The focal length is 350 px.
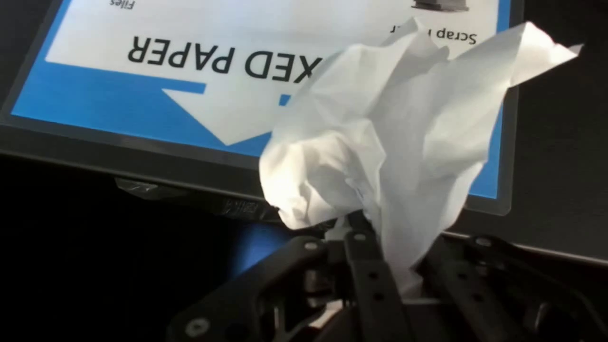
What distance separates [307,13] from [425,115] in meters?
0.120

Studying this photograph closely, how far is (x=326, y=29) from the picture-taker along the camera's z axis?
0.674 feet

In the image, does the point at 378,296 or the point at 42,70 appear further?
the point at 42,70

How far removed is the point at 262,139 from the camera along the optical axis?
19.1 centimetres

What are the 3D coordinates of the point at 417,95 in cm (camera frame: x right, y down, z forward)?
(4.1, -2.9, 12.9)

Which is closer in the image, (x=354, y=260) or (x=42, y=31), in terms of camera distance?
(x=354, y=260)

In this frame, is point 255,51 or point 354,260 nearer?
point 354,260

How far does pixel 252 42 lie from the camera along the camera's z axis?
20.8 cm

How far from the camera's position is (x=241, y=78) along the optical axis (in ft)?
0.665

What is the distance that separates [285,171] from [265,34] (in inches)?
4.17

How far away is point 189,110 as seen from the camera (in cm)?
20.1

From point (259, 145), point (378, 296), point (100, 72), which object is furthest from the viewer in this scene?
point (100, 72)

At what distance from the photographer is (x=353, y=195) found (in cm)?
14.4

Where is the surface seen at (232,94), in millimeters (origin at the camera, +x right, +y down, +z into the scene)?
(-42, -45, 200)

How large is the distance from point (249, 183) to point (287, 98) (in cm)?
5.2

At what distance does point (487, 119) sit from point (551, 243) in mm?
82

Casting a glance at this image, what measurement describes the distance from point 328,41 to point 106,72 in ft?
0.449

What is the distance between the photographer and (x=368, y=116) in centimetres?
13.2

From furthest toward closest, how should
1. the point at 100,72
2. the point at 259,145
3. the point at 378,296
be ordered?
the point at 100,72
the point at 259,145
the point at 378,296

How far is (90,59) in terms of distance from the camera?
21.8 centimetres

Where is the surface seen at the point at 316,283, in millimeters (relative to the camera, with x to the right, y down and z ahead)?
(4, 38, 121)

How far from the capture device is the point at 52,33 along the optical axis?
0.227 meters

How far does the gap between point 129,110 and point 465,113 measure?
18.1 centimetres
